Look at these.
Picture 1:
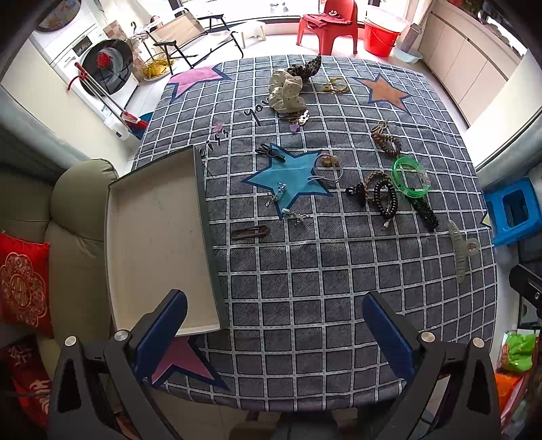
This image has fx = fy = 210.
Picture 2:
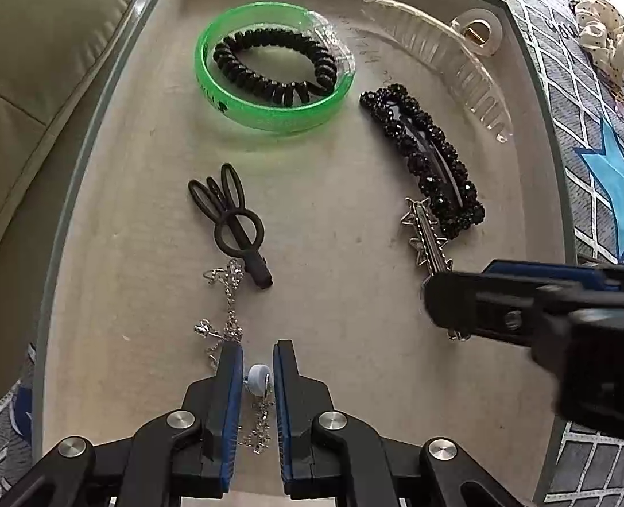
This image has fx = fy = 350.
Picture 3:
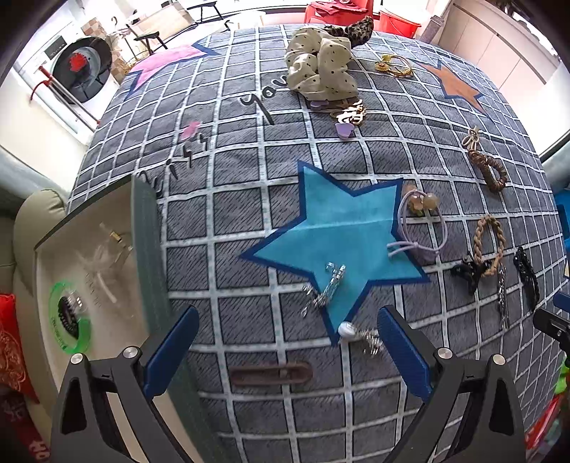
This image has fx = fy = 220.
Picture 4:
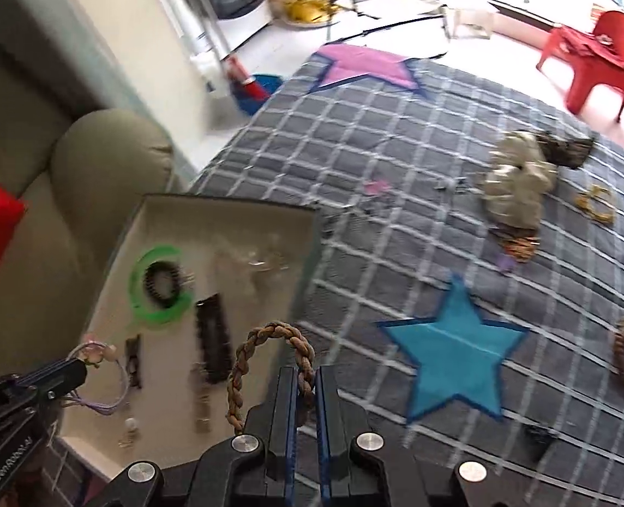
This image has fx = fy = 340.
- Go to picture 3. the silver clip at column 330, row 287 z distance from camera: 146 mm.
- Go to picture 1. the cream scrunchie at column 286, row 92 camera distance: 320 mm.
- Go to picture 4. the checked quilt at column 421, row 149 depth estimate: 353 mm.
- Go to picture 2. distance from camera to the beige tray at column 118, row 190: 136 mm.
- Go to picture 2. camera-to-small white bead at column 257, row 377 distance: 127 mm.
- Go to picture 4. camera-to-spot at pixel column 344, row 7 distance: 1164 mm.
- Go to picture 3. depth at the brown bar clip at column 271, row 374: 133 mm.
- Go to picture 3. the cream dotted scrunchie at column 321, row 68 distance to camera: 149 mm.
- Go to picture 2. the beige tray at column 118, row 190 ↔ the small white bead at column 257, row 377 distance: 98 mm.
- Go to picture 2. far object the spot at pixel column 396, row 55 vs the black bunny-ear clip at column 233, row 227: The spot at pixel column 396, row 55.
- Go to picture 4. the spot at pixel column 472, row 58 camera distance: 1296 mm.
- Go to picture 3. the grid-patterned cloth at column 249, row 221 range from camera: 159 mm.
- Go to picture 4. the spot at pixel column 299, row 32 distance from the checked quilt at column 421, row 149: 1669 mm.
